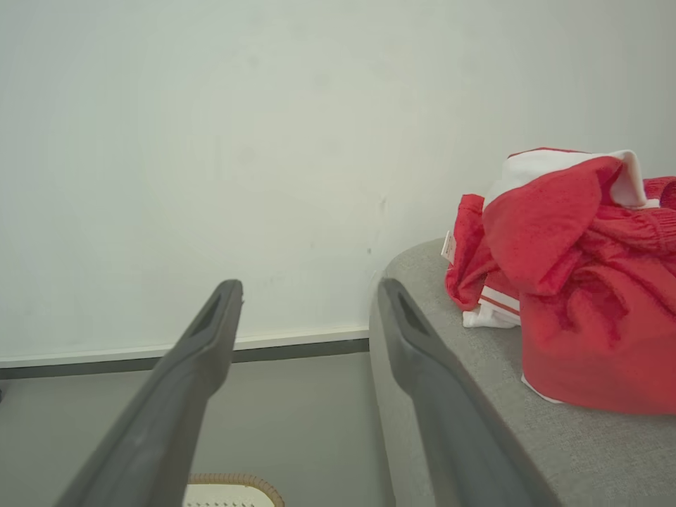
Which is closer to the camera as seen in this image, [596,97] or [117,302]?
[596,97]

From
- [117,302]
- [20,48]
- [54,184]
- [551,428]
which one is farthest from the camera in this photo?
[117,302]

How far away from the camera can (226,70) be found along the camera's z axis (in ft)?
1.67

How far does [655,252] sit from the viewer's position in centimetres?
22.1

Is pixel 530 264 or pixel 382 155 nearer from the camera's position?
pixel 530 264

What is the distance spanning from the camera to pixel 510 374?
0.27 m

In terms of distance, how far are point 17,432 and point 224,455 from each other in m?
0.47

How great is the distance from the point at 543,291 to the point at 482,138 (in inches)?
15.62

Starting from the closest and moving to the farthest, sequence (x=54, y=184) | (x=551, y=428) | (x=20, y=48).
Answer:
(x=551, y=428) → (x=20, y=48) → (x=54, y=184)

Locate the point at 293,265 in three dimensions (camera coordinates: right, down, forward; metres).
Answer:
(-0.085, 0.022, 0.649)

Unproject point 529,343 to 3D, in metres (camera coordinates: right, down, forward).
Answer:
(0.136, 0.064, 0.241)

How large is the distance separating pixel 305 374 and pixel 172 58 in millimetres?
613

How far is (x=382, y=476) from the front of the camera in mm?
512

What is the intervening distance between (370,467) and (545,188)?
49.6 cm

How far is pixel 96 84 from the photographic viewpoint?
1.678ft

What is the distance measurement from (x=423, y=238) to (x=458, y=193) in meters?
0.10

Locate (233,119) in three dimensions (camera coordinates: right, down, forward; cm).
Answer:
(-16.4, -20.9, 53.9)

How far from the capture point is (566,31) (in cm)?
49.8

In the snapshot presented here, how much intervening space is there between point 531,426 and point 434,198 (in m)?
0.43

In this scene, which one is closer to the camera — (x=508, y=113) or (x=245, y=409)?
(x=508, y=113)

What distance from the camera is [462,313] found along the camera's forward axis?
0.34m

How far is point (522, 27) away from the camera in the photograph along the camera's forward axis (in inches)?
19.50

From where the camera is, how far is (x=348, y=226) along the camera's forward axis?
0.62 m
